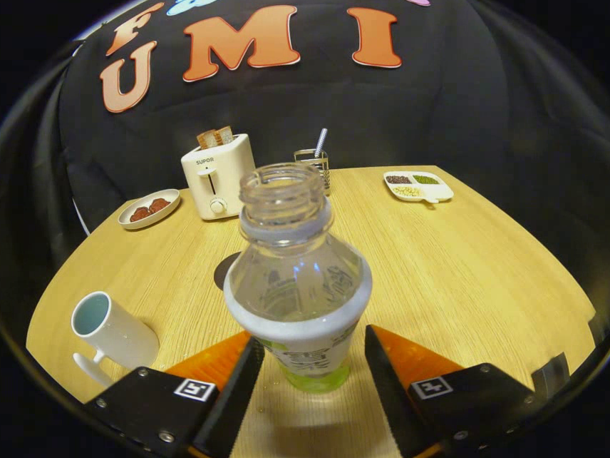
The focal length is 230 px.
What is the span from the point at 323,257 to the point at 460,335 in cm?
23.7

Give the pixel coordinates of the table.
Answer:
(458, 275)

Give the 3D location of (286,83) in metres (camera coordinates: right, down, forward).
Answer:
(-0.056, -0.468, 0.537)

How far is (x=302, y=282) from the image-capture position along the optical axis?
0.288ft

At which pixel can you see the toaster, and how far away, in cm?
[216,175], 40.6 cm

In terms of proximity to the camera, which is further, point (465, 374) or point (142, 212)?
point (142, 212)

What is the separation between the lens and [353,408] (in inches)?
5.89

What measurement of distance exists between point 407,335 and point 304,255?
209 mm

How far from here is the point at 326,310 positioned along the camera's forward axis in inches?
3.45

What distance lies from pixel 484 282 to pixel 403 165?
532 millimetres

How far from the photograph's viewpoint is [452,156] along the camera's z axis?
0.63m

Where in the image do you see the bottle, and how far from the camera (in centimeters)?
[297,282], 8.7 centimeters

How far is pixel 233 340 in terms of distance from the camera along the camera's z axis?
122mm

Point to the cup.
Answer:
[113, 333]

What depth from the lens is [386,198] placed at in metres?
0.49

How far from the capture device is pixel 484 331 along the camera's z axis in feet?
0.63

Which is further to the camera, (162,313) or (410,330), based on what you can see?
(162,313)

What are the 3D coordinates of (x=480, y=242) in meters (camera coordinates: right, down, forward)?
(0.312, 0.025, 0.331)

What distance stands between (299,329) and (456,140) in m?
0.81

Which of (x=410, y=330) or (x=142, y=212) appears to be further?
(x=142, y=212)

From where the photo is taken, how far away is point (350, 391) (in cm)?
16.8
